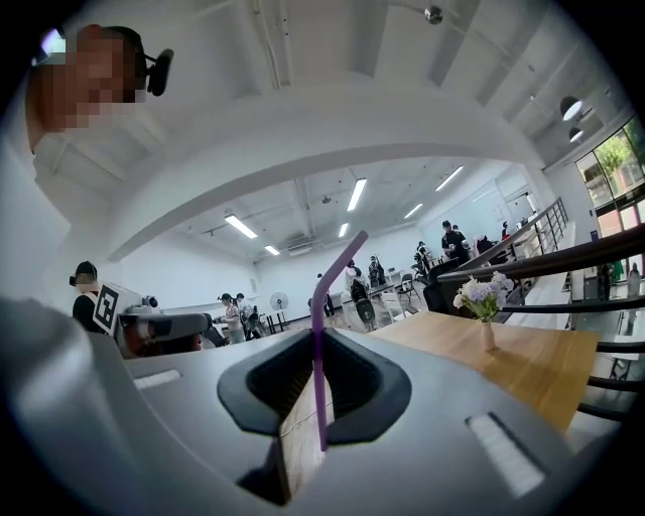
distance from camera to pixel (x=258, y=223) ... 4.230 metres
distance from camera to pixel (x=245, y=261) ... 5.671 metres
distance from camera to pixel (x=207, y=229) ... 3.241 metres
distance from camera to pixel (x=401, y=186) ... 4.869 metres
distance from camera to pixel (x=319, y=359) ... 0.096 metres
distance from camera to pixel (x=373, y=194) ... 4.917 metres
